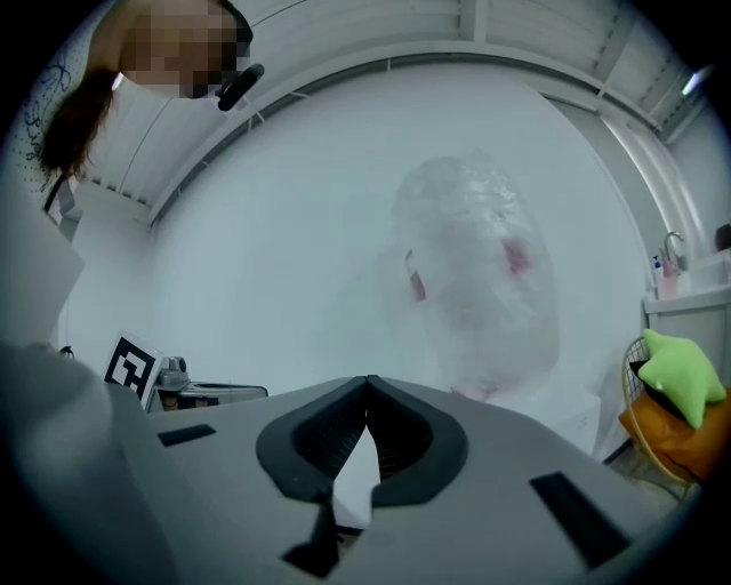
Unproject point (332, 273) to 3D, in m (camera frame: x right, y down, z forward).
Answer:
(-0.106, -0.060, 0.543)

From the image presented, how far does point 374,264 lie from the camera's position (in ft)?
1.68

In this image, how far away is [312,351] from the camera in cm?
52.0

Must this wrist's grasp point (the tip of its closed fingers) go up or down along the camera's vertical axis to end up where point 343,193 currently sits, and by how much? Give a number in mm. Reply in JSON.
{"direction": "up", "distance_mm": 418}

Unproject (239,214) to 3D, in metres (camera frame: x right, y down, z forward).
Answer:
(-0.665, -0.411, 0.744)

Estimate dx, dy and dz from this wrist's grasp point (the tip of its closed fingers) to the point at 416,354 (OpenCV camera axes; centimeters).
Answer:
(14.1, 11.5, 33.7)

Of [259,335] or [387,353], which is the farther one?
[259,335]

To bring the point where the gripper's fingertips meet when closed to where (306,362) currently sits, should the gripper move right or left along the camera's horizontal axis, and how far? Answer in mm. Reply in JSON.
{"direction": "left", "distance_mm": 185}

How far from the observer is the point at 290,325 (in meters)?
0.56

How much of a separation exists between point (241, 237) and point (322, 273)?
51.8 cm

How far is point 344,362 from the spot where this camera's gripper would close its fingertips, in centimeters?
41.7

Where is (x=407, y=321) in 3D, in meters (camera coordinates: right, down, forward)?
(0.111, 0.079, 0.463)

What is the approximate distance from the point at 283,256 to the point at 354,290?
1.041 ft

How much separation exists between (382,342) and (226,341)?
0.69 m

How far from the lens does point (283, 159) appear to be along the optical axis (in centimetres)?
72.7

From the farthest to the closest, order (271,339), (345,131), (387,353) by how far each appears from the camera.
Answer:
(345,131) → (271,339) → (387,353)

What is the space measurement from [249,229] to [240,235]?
0.218 feet

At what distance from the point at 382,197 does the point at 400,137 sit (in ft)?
1.09

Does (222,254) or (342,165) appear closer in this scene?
(342,165)

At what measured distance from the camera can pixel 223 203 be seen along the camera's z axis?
821 mm

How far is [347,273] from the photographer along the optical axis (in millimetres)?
529

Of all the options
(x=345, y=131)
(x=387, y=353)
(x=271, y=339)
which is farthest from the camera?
(x=345, y=131)

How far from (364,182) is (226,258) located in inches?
28.90

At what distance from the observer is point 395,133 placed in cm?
58.1

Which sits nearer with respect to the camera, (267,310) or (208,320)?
(267,310)

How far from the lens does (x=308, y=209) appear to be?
2.014 feet

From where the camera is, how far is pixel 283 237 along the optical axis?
62.4 centimetres
